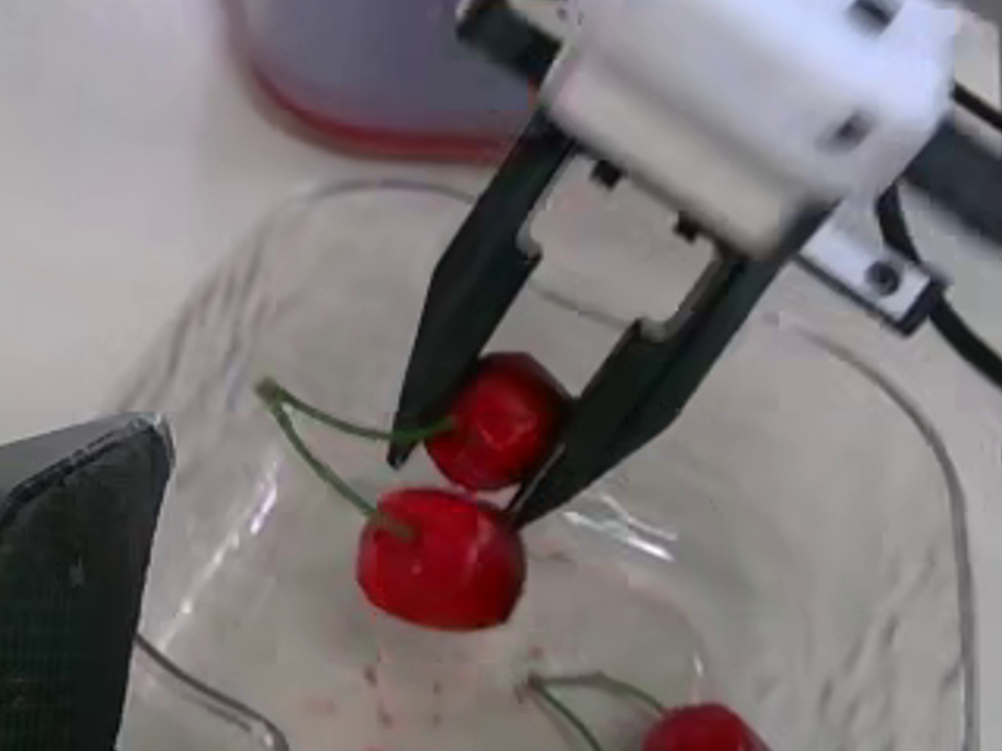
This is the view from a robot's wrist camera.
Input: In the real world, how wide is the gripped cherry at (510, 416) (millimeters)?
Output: around 21 millimeters
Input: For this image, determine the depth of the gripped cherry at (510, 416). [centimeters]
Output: around 23.8 centimeters
